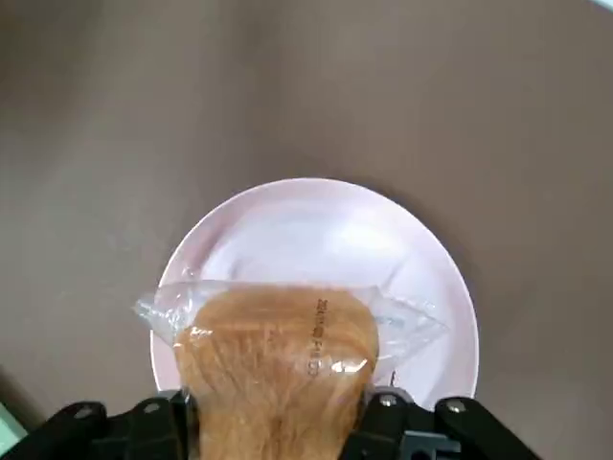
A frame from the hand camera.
The actual distance between the spot at column 112, row 27 and the round white plate @ column 317, row 230 is close to 19.8 cm.
The camera's distance to the round white plate @ column 317, row 230 comes out to 22.1 cm.
The camera's distance to the spot at column 112, row 27 comes out to 25.0 cm.
Taking depth into account, the spot at column 213, row 167 and the spot at column 431, row 251 are 14.2 cm apart.
